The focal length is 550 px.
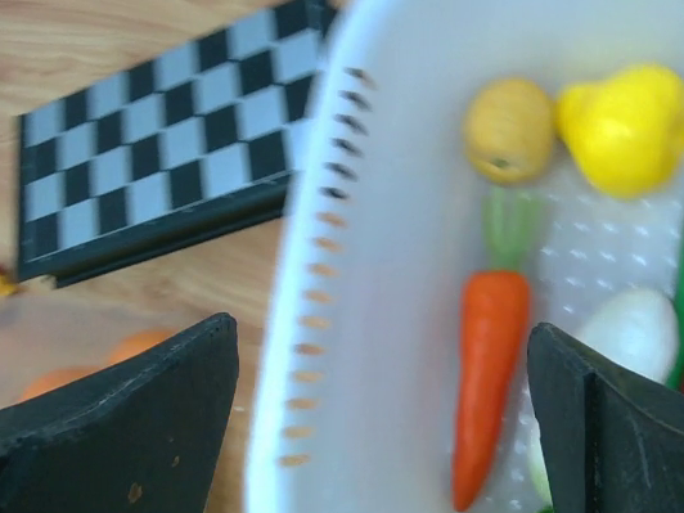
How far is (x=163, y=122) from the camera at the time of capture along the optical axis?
45.5 cm

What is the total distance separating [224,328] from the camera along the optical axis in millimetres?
141

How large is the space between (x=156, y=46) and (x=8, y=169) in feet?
0.644

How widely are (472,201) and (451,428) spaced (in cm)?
14.9

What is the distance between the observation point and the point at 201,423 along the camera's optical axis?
12.5cm

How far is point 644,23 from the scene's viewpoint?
0.934 feet

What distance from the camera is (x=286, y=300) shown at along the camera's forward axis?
24.4cm

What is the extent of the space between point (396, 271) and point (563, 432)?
0.197 metres

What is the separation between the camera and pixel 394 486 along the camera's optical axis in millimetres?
305

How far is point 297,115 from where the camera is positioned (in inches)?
15.87

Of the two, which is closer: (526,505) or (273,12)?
(526,505)

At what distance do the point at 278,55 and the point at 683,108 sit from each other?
281mm

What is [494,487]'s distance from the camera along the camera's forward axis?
1.053 feet

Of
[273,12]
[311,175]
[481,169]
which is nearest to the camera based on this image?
[311,175]

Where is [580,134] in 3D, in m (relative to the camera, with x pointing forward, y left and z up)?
(0.297, -0.134, 0.069)

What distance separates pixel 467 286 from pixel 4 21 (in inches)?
23.76

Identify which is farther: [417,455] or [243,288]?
[243,288]

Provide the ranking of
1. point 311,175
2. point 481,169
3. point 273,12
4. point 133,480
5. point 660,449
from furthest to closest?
point 273,12
point 481,169
point 311,175
point 133,480
point 660,449

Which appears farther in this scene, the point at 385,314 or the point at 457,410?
the point at 457,410

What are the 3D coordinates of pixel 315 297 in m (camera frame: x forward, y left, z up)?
(0.245, 0.011, -0.018)

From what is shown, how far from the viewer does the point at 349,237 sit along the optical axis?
263mm

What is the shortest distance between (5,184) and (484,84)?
0.485 m

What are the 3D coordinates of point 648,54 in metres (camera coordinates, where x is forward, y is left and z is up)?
(0.299, -0.177, 0.117)
